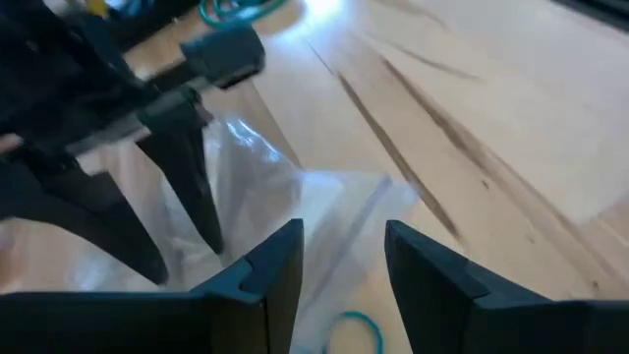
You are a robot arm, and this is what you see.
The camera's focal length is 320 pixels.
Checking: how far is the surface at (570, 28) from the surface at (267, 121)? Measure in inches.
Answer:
7.5in
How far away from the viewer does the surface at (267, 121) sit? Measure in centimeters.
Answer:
22.7cm
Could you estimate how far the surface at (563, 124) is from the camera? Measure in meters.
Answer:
0.155m
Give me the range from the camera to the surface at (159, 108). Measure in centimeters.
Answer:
15.4cm
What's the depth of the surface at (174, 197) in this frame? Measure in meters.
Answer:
0.224m
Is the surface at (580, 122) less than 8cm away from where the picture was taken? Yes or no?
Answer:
no
